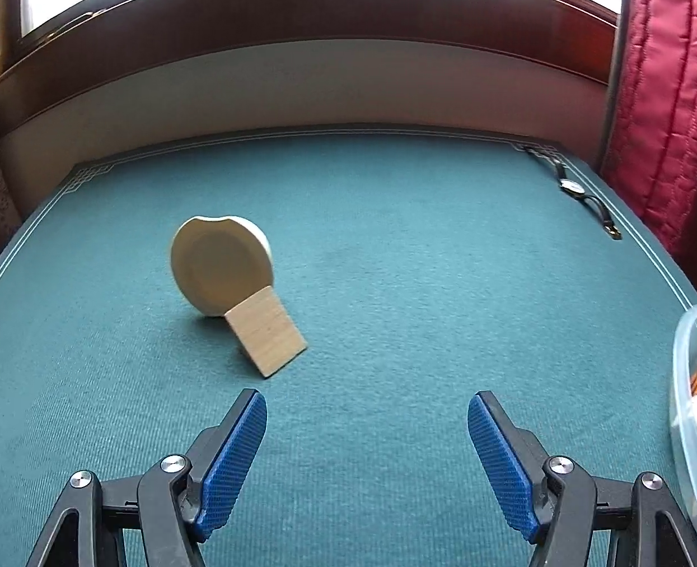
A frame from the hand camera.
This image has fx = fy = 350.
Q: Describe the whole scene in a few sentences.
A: A teal fabric-covered surface with a pale line border fills most of the view, with a curved dark wood edge behind it and red quilted fabric at the right. A round pale object and a square wooden piece touch each other on the left, while a dark-strapped wristwatch lies near the far right corner. Two gripper fingers with blue pads reach in from the bottom, and part of a translucent container shows at the right edge.
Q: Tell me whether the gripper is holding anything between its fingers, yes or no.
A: No, it's empty.
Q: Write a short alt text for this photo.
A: An open gripper with blue pads faces a round pale object and a square wooden piece on a teal surface.
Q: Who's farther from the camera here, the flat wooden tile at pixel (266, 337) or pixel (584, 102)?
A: pixel (584, 102)
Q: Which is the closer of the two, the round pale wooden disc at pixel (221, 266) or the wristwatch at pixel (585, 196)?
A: the round pale wooden disc
